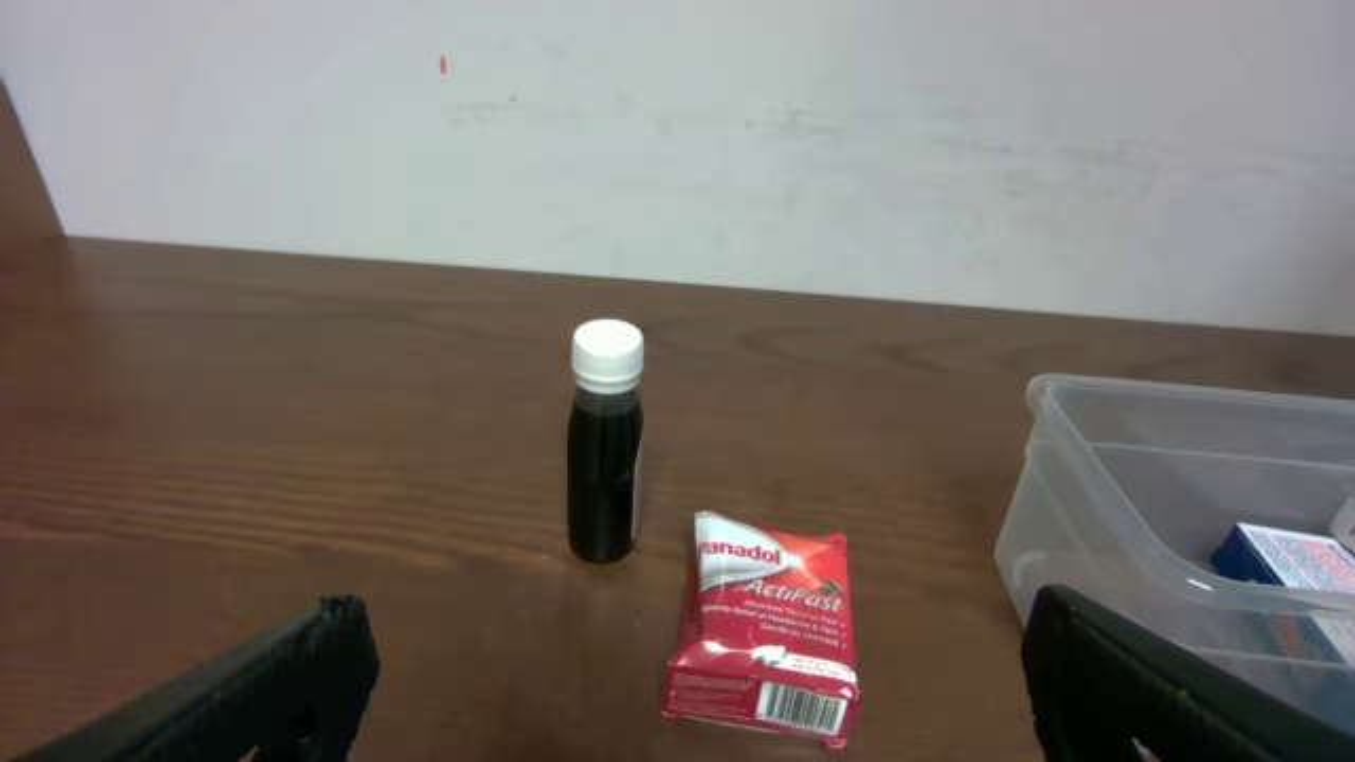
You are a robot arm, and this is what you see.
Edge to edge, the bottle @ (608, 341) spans 31 mm.
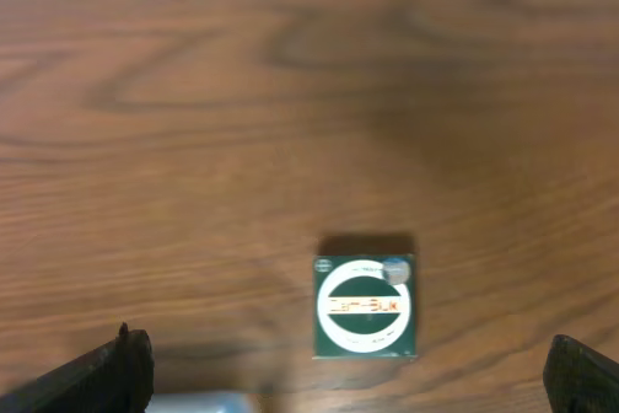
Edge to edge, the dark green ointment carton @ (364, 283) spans 61 mm.
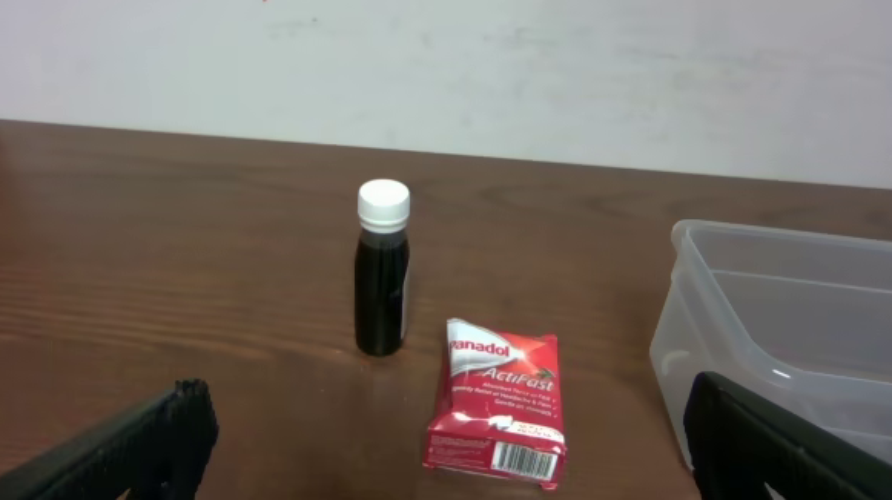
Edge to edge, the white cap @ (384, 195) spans 28 mm.
